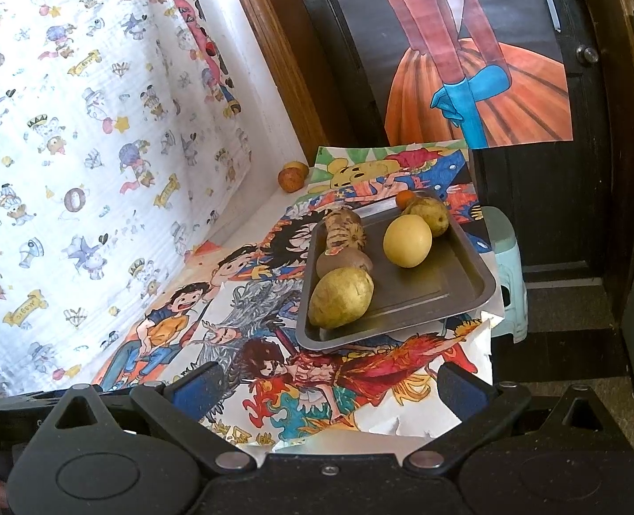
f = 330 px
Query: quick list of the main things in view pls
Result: tray, round produce, cartoon drawings, patterned cloth, stool, door, gripper
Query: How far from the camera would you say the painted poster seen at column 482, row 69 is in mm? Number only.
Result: 730
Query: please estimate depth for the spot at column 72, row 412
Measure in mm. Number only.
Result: 63
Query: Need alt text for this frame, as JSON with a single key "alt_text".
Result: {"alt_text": "Gripper view of a dark metal tray of produce on a surface covered with colourful cartoon drawings, beside a white patterned cloth."}
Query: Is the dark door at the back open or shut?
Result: The dark door looks shut.
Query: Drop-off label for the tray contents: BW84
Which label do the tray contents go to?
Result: BW84
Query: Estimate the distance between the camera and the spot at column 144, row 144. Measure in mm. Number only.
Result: 473
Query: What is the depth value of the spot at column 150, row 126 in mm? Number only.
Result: 482
